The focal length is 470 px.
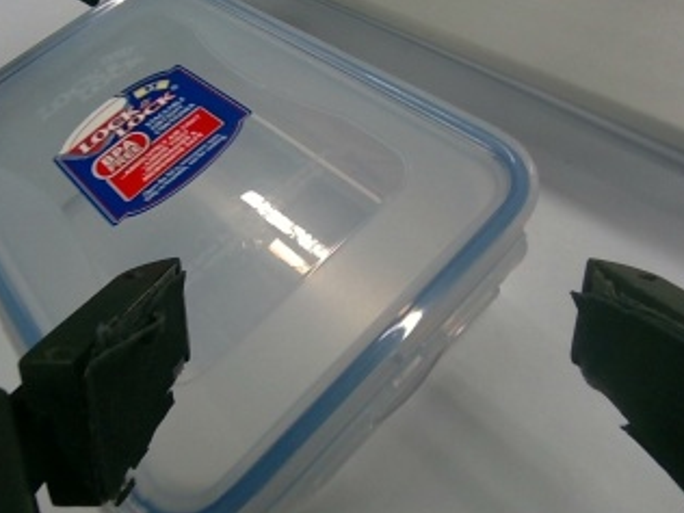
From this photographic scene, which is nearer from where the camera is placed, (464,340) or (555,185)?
(464,340)

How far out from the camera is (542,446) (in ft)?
0.478

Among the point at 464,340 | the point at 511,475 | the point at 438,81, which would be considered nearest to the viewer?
the point at 511,475

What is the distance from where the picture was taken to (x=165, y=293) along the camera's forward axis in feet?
0.268

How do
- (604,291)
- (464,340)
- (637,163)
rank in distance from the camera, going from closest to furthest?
(604,291)
(464,340)
(637,163)

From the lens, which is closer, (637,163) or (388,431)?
(388,431)

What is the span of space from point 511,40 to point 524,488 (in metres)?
0.187

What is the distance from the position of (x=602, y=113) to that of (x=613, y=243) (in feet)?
0.190

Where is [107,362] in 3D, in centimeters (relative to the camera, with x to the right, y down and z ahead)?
(-3.2, 1.5, 6.5)

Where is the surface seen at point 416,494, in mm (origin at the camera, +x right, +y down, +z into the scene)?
(23, 74, 146)

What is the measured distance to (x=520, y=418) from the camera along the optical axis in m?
0.151

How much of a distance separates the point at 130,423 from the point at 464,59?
218 mm

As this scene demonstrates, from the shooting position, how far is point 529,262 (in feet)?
0.579

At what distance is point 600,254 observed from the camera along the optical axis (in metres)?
0.173

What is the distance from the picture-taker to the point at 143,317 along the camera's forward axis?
7.5 centimetres

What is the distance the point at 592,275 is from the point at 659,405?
2.6cm

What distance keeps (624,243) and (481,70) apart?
10.6cm

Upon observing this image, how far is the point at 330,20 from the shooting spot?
0.273 metres

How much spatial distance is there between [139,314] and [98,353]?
0.035 feet

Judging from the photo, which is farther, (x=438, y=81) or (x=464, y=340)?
(x=438, y=81)

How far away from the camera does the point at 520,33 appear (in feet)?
0.712

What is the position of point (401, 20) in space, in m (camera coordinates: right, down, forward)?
(0.031, -0.122, 0.241)

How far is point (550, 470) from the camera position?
0.467 ft
